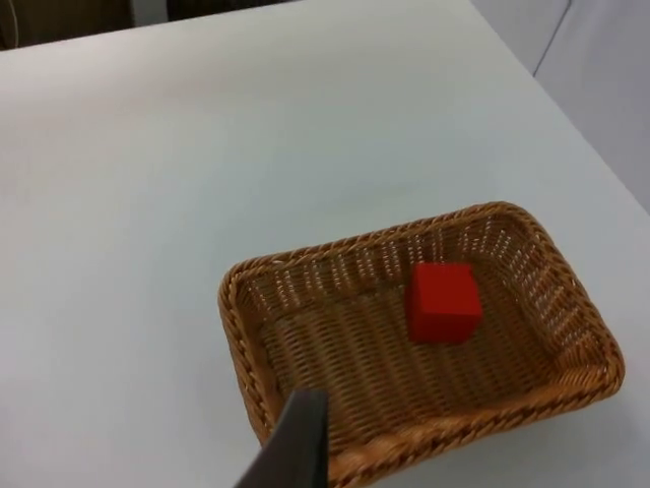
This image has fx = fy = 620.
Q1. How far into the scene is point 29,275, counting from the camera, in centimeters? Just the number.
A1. 53.8

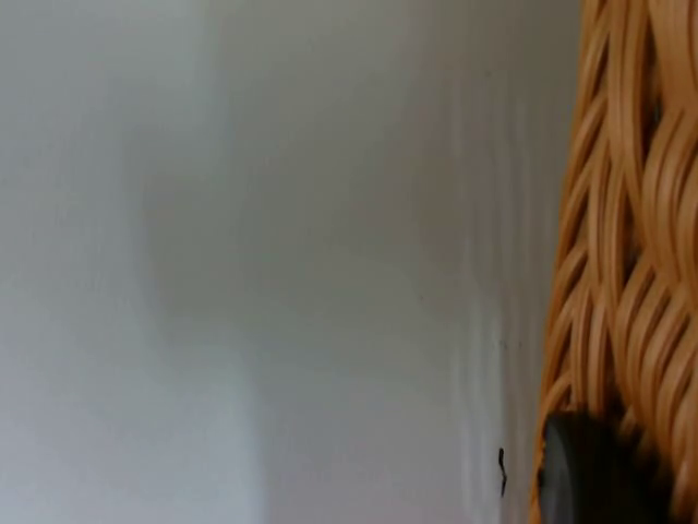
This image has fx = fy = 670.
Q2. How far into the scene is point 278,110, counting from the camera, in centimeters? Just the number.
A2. 13.0

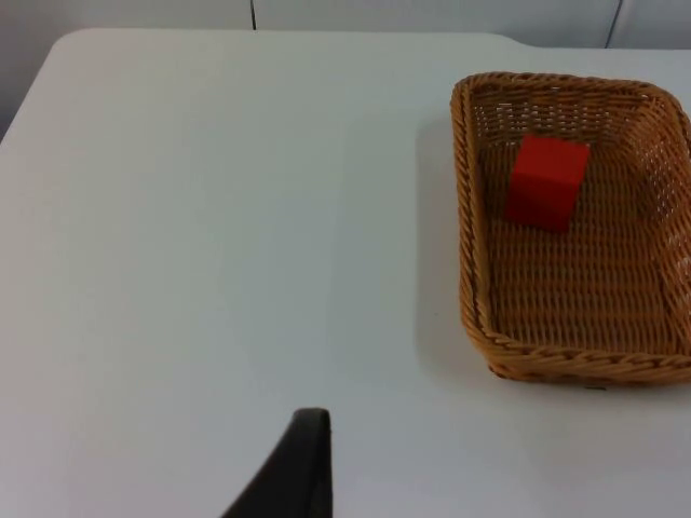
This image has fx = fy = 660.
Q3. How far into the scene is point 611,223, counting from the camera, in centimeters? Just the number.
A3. 53.0

